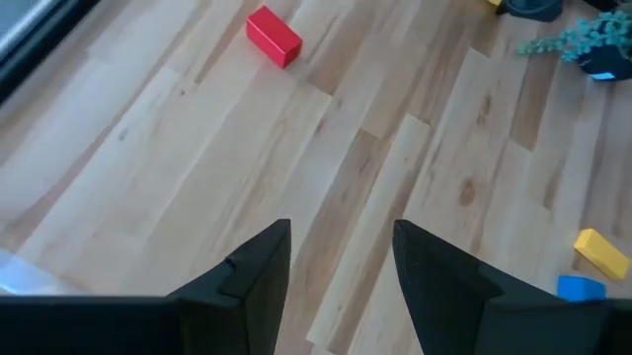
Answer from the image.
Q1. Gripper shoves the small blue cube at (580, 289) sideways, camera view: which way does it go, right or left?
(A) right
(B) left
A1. (A)

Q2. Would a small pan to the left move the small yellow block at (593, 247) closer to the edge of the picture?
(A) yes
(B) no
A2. (A)

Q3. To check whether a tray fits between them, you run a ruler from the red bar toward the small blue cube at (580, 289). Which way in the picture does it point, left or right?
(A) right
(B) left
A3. (A)

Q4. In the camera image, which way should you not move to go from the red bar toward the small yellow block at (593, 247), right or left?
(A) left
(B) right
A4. (A)

